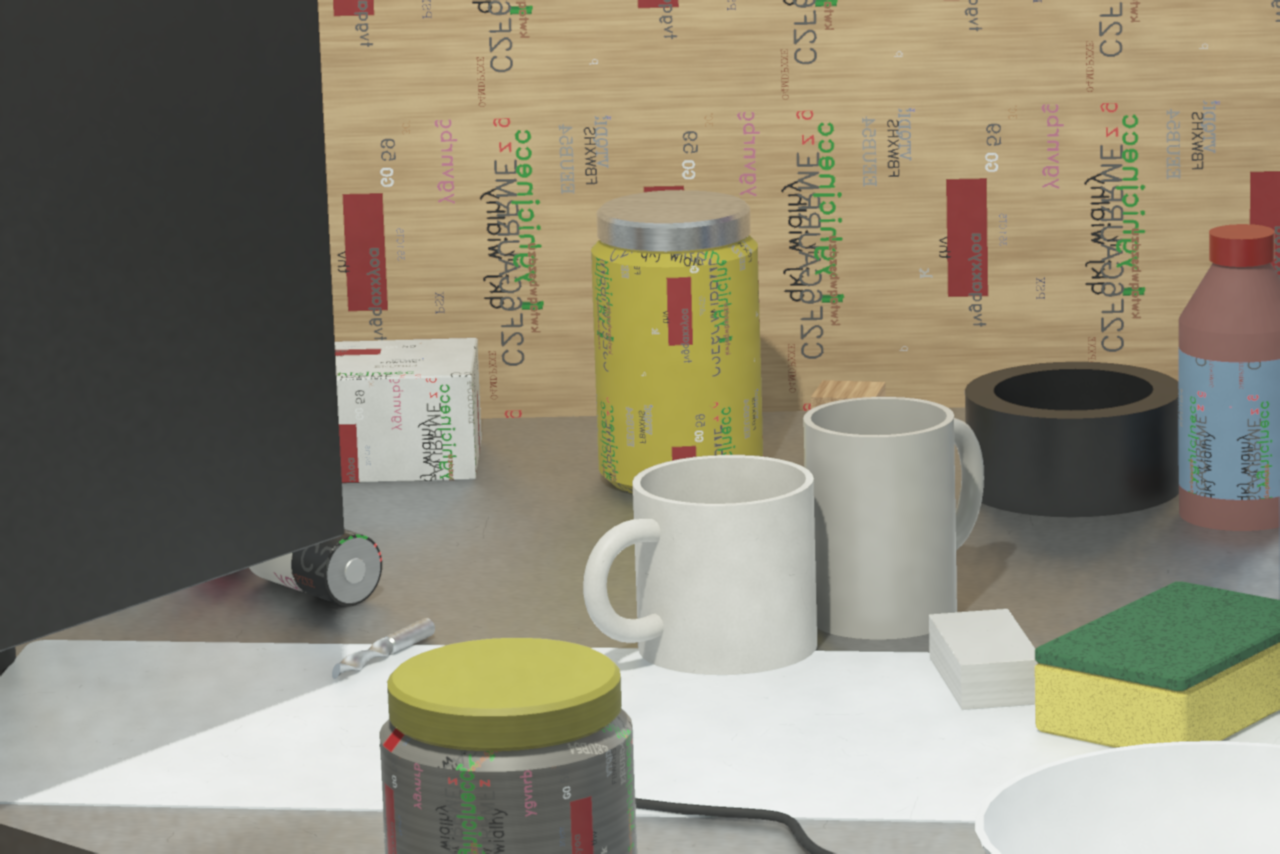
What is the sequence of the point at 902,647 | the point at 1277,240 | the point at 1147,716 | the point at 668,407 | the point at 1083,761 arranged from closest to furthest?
the point at 1083,761
the point at 1147,716
the point at 902,647
the point at 668,407
the point at 1277,240

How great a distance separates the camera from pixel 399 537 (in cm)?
232.3

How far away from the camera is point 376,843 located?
192.7 centimetres

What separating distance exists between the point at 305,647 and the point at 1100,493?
39.8 centimetres

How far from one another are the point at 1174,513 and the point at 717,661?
310 millimetres

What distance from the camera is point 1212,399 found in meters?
2.28

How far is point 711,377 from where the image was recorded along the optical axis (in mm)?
2354

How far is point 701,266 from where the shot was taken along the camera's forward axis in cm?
233.8

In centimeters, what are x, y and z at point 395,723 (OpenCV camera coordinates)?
(-8.1, 9.9, 165.1)

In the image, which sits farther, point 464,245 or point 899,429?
point 464,245

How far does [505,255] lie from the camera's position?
8.326 ft

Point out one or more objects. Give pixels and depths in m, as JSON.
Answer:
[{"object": "bottle", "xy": [1231, 386], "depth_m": 2.273}, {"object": "mug", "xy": [715, 566], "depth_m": 2.096}]

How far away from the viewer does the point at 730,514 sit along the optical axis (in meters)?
2.09

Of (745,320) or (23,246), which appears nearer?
(23,246)

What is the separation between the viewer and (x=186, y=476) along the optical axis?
1977 millimetres

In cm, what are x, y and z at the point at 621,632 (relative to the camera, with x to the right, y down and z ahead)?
(-0.8, 8.7, 210.1)

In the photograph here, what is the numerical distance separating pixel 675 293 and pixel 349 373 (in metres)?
0.18

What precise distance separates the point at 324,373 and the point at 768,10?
543 mm
